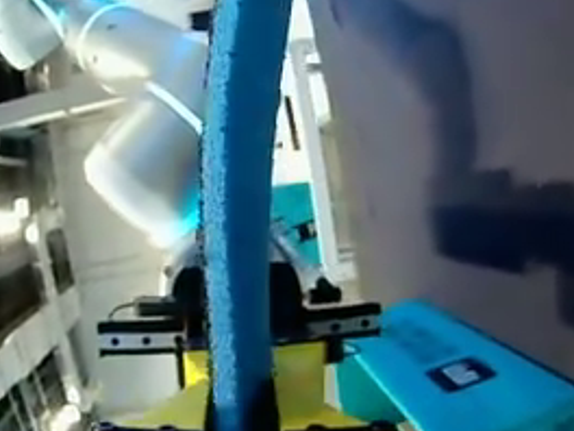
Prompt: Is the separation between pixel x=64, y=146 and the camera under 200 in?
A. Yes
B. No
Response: B

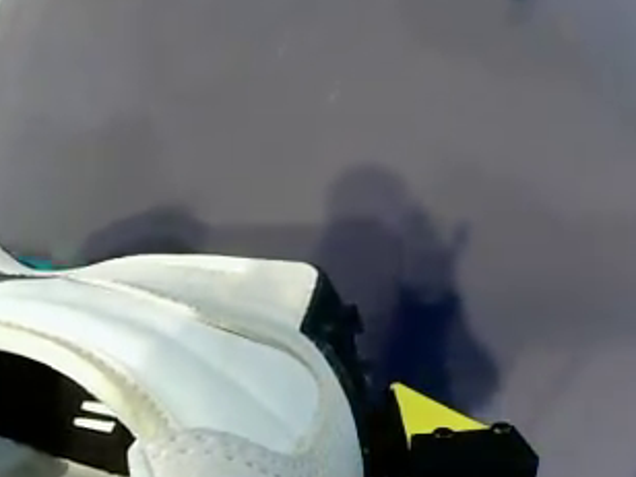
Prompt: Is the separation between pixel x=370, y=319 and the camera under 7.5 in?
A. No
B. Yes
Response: A

